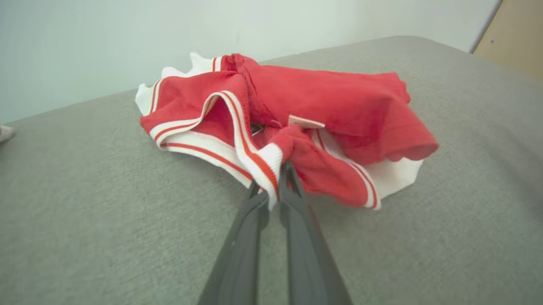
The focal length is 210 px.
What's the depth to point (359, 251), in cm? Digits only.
15.3
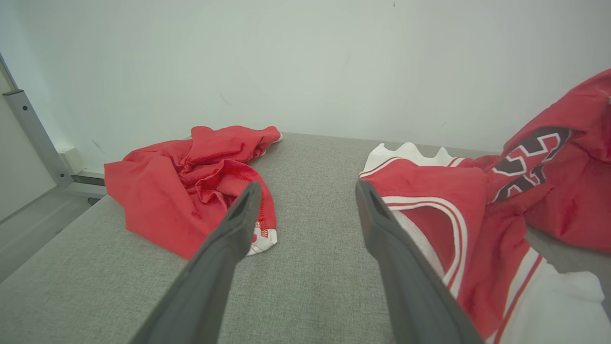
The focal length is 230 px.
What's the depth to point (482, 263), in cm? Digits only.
19.5
